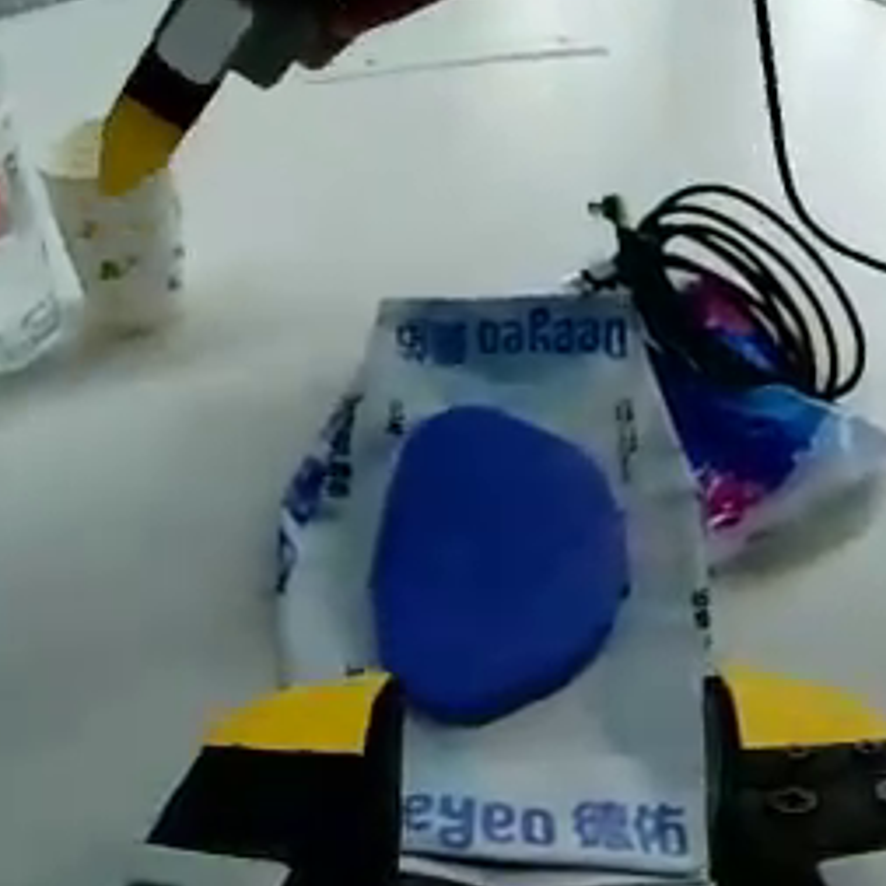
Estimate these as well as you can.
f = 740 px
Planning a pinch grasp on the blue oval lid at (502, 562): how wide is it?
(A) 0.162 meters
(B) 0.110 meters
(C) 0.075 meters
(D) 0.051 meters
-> C
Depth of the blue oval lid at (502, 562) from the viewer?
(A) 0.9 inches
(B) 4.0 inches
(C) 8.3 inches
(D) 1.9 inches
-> C
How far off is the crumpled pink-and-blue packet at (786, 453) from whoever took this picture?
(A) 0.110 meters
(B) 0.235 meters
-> B
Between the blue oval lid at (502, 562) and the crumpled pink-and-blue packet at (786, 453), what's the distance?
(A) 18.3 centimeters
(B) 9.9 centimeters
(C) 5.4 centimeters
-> B
